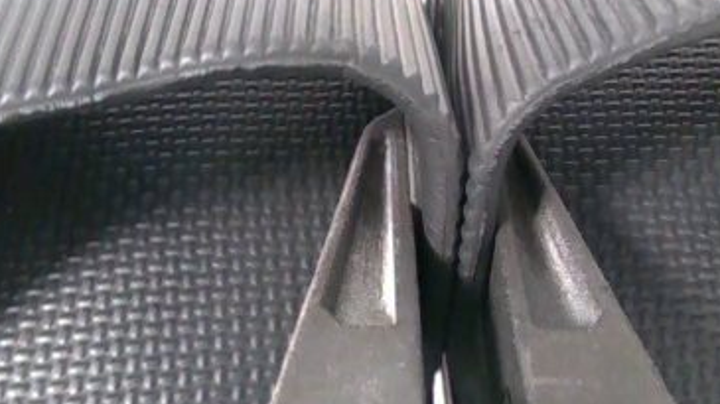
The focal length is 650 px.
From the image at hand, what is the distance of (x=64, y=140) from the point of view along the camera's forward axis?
170 millimetres

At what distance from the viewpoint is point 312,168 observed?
0.171 metres

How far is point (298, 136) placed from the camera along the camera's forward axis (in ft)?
0.573

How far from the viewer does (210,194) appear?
168 millimetres

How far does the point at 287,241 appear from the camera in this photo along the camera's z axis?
161mm

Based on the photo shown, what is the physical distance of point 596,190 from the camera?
0.539 feet

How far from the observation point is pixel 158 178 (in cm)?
17.0

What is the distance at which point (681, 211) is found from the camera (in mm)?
162

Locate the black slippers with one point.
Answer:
(162, 67)

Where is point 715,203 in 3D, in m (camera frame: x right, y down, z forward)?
(0.093, 0.001, 0.162)

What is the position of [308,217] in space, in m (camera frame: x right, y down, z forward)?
(-0.013, 0.004, 0.164)

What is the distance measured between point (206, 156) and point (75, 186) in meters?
0.033
